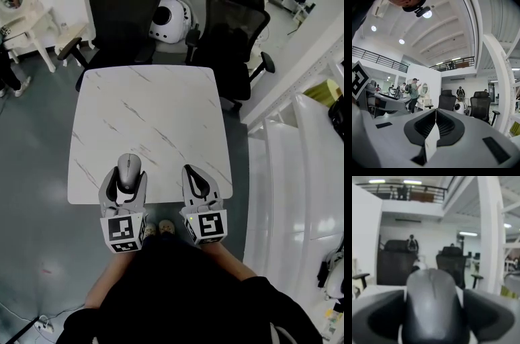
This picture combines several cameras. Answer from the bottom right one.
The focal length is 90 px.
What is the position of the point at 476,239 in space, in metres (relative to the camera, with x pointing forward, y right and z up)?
(5.850, 2.713, 1.284)

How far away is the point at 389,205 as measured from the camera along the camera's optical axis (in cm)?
273.8

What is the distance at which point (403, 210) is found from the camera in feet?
9.357

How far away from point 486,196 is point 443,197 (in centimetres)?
281.7

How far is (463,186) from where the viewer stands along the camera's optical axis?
5.059 feet

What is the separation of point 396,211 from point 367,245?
1861 millimetres

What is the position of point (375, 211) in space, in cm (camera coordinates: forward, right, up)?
(152.1, -121.9, 94.9)

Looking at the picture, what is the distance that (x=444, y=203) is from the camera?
2753 millimetres

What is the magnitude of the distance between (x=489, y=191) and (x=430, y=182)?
610.8 centimetres

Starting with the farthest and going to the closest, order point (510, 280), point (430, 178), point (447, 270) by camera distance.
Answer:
point (430, 178) → point (447, 270) → point (510, 280)

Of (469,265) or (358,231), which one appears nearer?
(358,231)

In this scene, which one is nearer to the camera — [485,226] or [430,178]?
[485,226]

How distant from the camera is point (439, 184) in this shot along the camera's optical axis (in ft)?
14.172

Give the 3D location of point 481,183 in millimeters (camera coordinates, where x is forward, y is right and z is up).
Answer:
(1021, 682, 1099)

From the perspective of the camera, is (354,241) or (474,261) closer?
(354,241)

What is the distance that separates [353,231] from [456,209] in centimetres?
277.4

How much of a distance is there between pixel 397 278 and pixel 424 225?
138.28 inches

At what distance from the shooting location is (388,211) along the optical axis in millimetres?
2763

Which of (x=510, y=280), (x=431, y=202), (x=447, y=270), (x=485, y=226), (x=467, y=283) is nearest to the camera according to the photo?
(x=510, y=280)

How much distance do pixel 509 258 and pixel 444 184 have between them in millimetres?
6830

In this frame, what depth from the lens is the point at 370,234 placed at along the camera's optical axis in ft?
5.143

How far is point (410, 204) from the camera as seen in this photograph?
9.412 feet

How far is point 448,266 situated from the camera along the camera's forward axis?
1473mm
